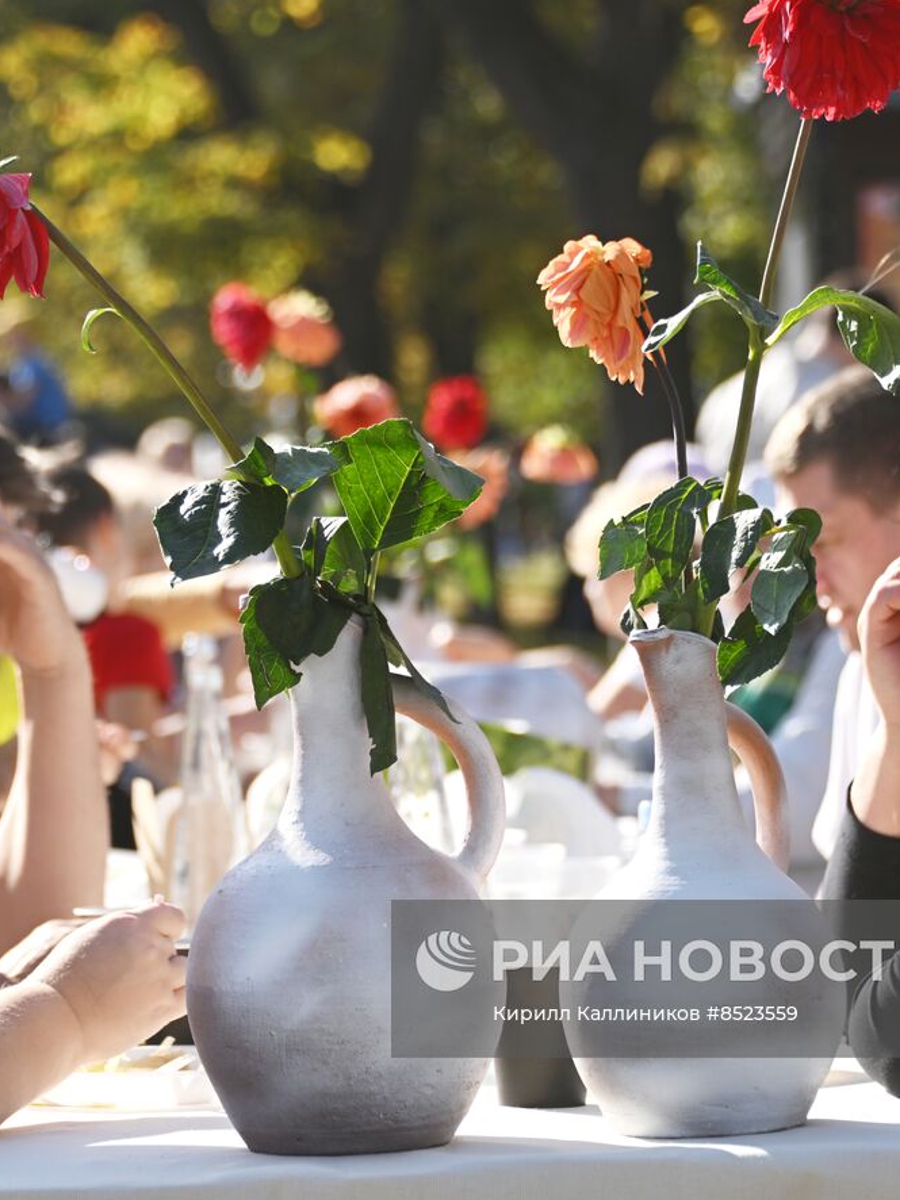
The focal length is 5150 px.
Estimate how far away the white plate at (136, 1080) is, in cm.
340.7
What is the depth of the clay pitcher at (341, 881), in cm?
302.4
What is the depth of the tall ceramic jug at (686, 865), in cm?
304.0
